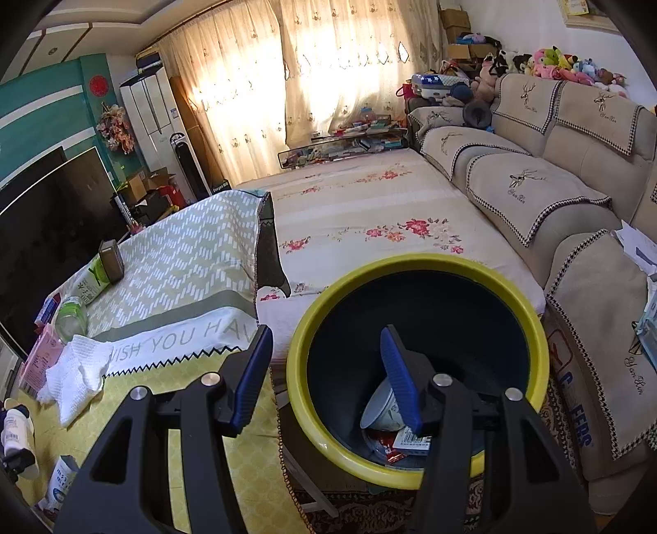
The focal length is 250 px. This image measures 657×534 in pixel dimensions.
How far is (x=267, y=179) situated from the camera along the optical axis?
230.8cm

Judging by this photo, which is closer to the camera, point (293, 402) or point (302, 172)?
point (293, 402)

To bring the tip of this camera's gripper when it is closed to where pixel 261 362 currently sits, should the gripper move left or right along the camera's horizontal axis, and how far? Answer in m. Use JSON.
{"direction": "left", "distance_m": 0.028}

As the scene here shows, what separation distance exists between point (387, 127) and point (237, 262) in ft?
7.84

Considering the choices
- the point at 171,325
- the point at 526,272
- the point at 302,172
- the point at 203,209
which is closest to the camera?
the point at 171,325

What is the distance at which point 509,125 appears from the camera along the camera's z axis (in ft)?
3.91

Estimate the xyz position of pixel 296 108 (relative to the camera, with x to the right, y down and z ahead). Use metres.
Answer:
(-0.314, -1.691, 2.264)

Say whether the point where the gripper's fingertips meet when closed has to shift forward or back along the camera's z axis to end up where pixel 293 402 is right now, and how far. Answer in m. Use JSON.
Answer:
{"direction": "forward", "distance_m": 0.048}

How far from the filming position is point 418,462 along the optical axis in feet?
0.92

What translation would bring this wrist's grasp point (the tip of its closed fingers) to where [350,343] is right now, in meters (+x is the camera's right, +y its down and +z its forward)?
(0.028, 0.051, 0.161)

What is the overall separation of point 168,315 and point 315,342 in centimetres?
15.8

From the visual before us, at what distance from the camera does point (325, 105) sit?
2253mm

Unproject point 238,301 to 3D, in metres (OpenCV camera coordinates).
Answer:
(-0.083, 0.031, 0.229)

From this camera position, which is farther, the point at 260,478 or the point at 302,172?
the point at 302,172

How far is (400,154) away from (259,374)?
229.9 centimetres

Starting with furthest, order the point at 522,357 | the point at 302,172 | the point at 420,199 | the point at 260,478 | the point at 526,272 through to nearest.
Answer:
the point at 302,172 → the point at 420,199 → the point at 526,272 → the point at 522,357 → the point at 260,478

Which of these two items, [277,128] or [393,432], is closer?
[393,432]

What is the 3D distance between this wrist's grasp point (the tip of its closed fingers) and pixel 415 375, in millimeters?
58

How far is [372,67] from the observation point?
193.5 centimetres

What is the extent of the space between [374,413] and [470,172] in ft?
4.02

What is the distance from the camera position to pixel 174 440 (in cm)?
12.3

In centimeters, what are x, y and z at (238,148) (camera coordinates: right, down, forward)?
(-98.1, -134.6, 248.1)

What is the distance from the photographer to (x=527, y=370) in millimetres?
154

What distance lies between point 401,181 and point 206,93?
7.491ft

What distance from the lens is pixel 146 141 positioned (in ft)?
5.90

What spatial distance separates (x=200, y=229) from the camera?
0.34m

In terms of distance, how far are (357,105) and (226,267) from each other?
265.5cm
